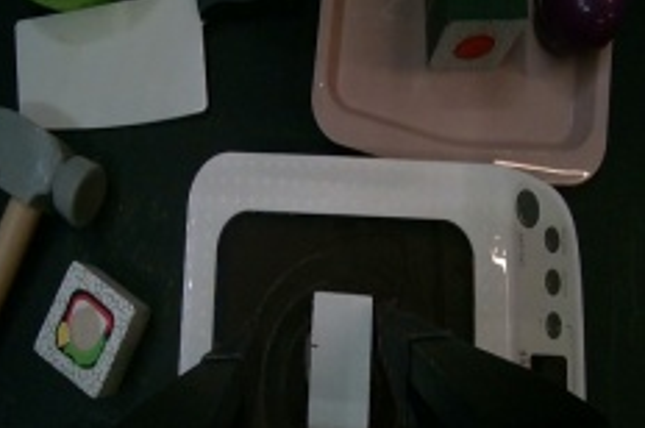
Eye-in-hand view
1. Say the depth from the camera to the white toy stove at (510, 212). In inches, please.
Looks like 7.3 in.
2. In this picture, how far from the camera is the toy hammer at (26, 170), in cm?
Its depth is about 20.5 cm.
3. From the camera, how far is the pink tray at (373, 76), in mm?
The depth is 226 mm.
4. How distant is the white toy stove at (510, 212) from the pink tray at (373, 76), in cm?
Around 8.7 cm.
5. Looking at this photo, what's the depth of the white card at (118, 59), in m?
The white card at (118, 59) sits about 0.231 m away.
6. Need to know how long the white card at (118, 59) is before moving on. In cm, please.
Approximately 10.3 cm.
